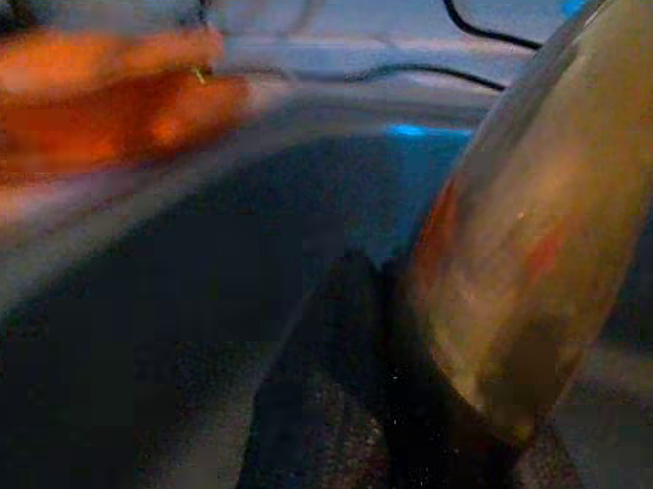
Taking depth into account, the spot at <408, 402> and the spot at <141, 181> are 287 mm apart.
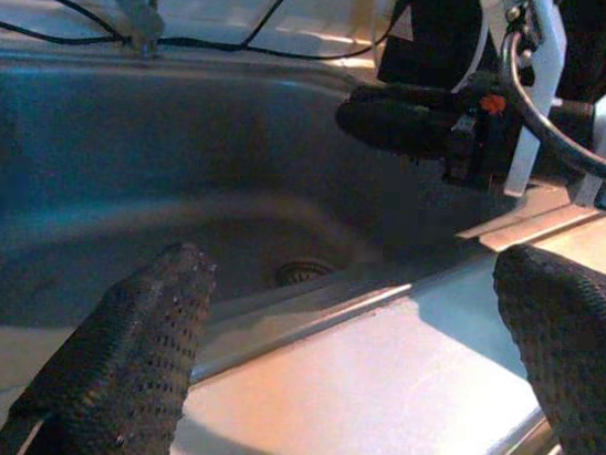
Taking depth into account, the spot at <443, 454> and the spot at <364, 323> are 60 mm apart.
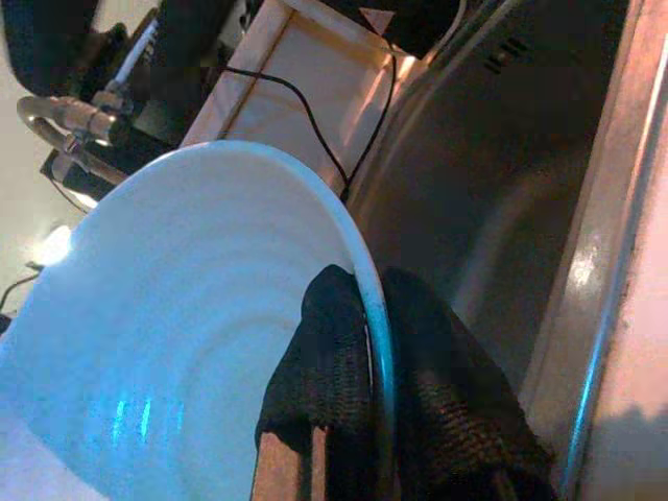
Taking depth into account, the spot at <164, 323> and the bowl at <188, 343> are 14 mm apart.
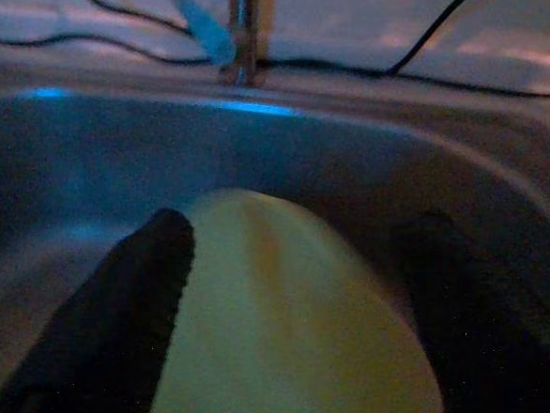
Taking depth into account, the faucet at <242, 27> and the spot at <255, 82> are 48 mm apart.
